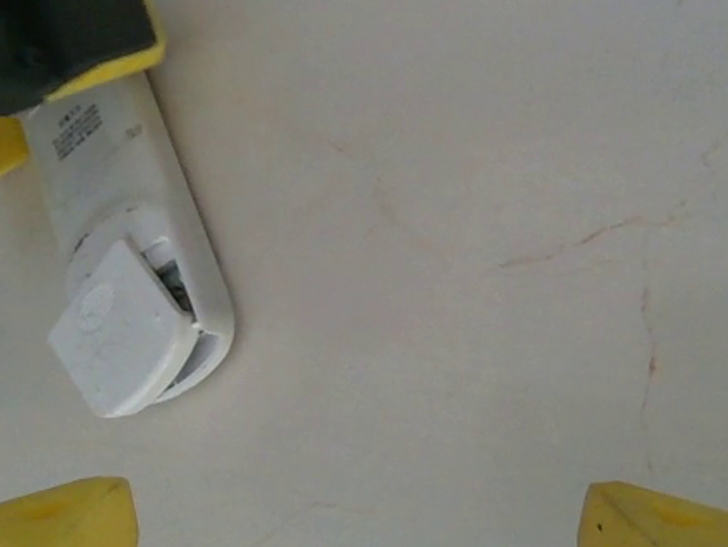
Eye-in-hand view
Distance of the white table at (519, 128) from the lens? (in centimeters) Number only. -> 18
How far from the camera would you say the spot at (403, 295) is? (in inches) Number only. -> 7
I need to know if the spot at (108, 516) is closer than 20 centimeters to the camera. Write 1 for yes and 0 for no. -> 1
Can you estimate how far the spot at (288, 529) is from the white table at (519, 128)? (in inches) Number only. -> 5
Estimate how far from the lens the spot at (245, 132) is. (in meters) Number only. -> 0.22
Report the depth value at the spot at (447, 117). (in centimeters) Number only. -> 18
